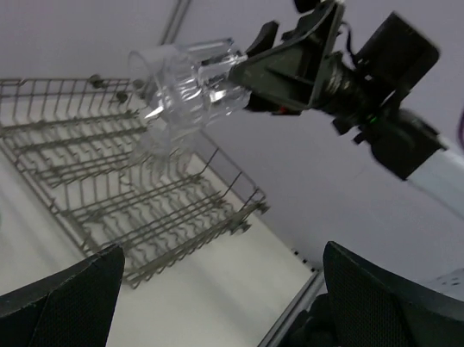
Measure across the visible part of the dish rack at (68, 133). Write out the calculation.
Real span ≈ 50.6 cm
Edge pixels: (35, 78), (197, 248)
Span in the image = √((197 − 35)² + (248 − 78)²) = 235 px
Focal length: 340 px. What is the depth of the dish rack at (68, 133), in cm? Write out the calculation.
Distance from the camera = focal length × real span / span in the image = 340 × 50.6 / 235 = 73.2 cm
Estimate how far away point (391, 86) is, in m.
0.353
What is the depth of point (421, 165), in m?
0.379
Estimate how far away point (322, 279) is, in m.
0.823
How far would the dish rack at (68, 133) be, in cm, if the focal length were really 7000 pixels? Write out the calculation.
Distance from the camera = focal length × real span / span in the image = 7000 × 50.6 / 235 = 1507.2 cm
